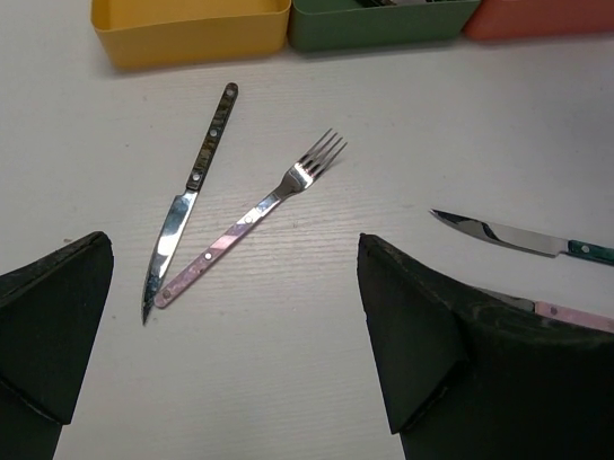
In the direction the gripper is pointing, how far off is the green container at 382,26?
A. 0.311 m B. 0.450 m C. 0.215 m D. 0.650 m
A
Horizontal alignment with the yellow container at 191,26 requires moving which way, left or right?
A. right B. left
B
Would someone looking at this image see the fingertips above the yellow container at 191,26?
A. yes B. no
B
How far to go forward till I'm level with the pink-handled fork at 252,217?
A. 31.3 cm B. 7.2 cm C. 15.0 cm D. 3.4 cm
C
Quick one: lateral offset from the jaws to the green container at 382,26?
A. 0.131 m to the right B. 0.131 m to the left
A
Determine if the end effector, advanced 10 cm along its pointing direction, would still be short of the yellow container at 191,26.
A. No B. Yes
B
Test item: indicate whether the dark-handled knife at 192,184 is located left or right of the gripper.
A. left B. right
A
